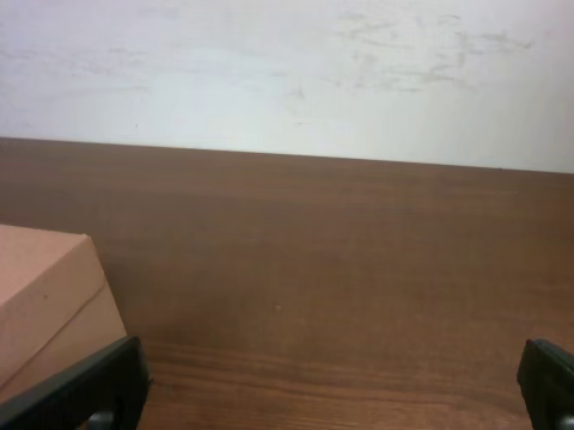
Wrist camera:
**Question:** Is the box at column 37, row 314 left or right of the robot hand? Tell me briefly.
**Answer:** Left, no doubt.

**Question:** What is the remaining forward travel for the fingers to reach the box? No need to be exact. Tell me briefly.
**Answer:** Estimated 10cm.

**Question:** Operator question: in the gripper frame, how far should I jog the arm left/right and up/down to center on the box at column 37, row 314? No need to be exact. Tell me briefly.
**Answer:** Go 17cm left and 7cm down.

